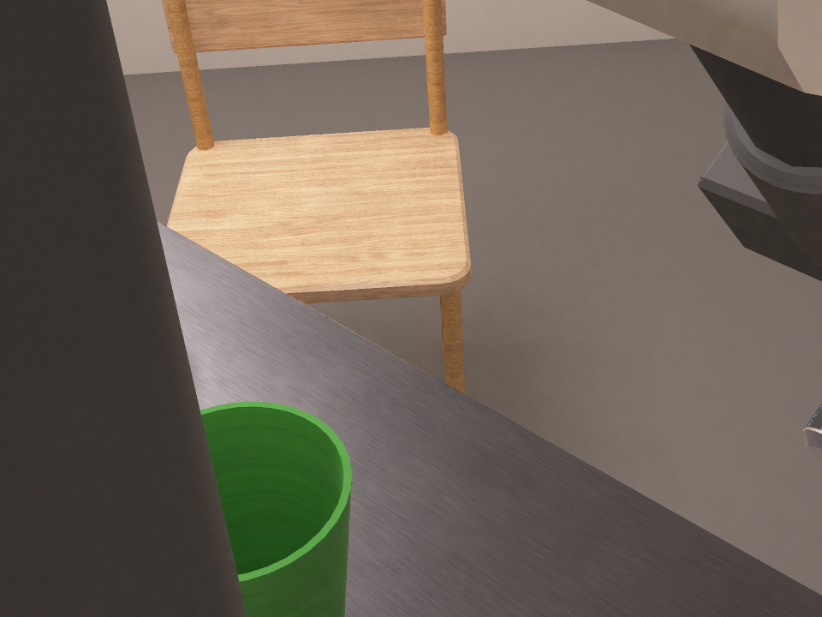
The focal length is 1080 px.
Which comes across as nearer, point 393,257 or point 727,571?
point 727,571

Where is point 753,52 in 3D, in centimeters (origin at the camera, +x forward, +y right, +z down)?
(19.1, 6.0, -4.5)

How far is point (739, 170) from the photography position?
0.327m

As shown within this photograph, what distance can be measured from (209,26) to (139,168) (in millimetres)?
1580

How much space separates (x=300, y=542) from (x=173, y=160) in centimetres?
229.0

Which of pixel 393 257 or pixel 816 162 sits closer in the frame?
pixel 816 162

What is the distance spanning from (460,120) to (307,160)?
1078mm

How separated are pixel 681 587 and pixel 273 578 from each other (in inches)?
7.89

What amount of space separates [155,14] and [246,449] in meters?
2.699

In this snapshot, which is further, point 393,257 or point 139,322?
point 393,257

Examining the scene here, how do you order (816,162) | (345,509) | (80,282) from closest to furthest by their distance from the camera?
(80,282), (816,162), (345,509)

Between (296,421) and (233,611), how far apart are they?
25.7 centimetres

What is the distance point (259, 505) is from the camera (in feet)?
1.528

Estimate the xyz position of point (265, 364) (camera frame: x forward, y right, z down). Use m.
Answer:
(0.618, -0.083, 0.032)

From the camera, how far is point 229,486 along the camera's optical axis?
45.8 cm

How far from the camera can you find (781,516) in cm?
167.6

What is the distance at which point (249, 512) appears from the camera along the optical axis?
0.468 m

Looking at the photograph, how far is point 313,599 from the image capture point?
403 millimetres

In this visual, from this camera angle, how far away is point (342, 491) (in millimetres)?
400

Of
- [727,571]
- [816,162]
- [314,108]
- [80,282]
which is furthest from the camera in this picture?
[314,108]

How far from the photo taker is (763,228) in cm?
33.3

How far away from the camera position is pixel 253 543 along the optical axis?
0.476 m

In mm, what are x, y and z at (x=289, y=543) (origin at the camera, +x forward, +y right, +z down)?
(475, -53, 103)
